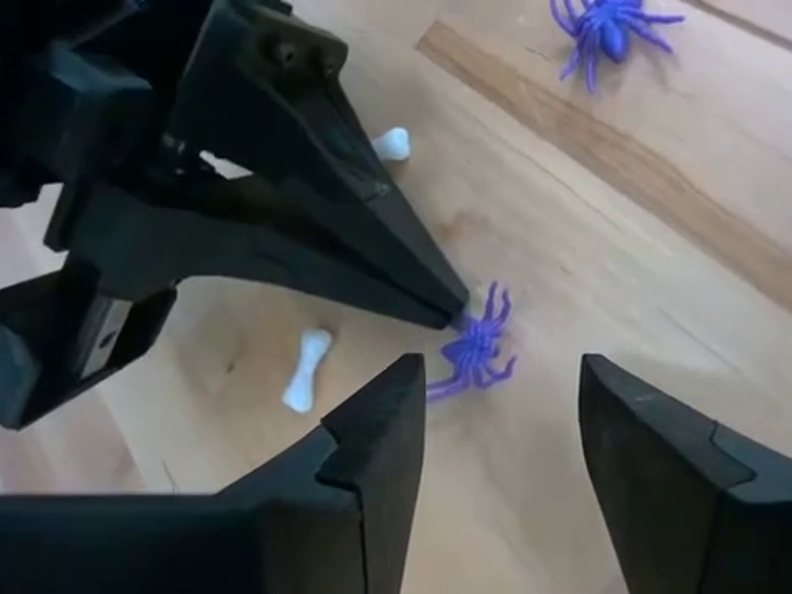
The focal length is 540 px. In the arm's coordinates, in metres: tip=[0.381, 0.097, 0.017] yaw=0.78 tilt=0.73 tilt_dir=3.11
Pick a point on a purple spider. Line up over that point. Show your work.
Purple spider: at (474, 350)
Where the gripper would land: (552, 384)
Offset right in the picture ≈ -0.021 m
Offset up in the picture ≈ 0.008 m
Picture right, in the arm's axes = (cos(yaw), sin(yaw)) = (cos(0.78), sin(0.78)) = (0.711, 0.703)
Picture up, in the arm's axes = (-sin(yaw), cos(yaw)) = (-0.703, 0.711)
Move = offset right * picture right + offset up * picture up = -0.021 * (0.711, 0.703) + 0.008 * (-0.703, 0.711) = (-0.021, -0.009) m
New position = tip + move = (0.381, 0.097) + (-0.021, -0.009) = (0.360, 0.088) m
Distance to move = sqrt((-0.021)^2 + (-0.009)^2) = 0.023 m
Already lined up (within 0.02 m)? 0.023 >= 0.02, so no
